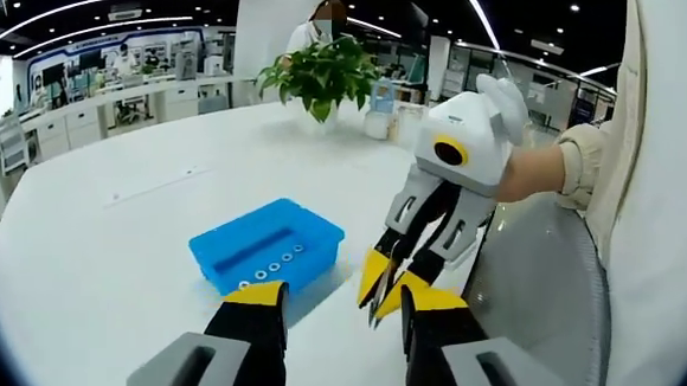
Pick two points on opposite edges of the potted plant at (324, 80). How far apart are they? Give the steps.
Real size ~ 32.1 cm
Edge pixels: (280, 98), (371, 63)
Size in the image = sqrt((371 - 280)**2 + (98 - 63)**2) = 97 px
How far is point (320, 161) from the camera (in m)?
0.638
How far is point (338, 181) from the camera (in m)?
0.547
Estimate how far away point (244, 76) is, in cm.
314.6
